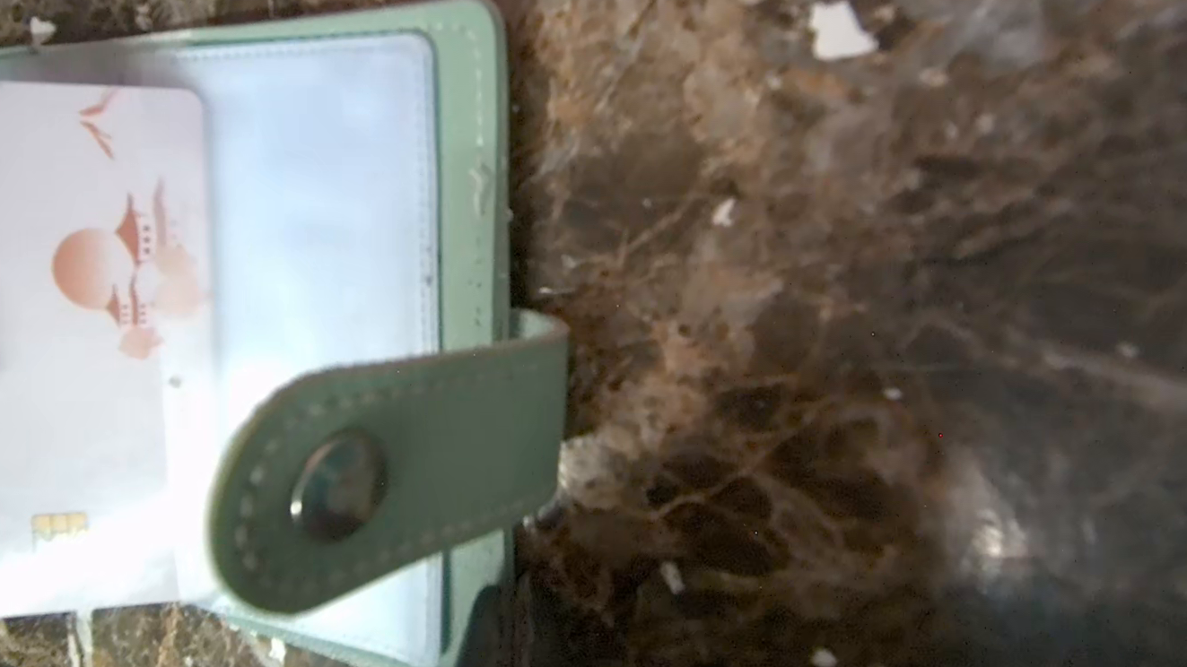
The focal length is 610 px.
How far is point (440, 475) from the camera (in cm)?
6.7
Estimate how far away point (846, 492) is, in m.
0.079
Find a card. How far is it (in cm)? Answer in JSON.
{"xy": [21, 199], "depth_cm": 9.9}
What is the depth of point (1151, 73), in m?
0.064
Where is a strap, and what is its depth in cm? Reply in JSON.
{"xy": [457, 412], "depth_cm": 6.8}
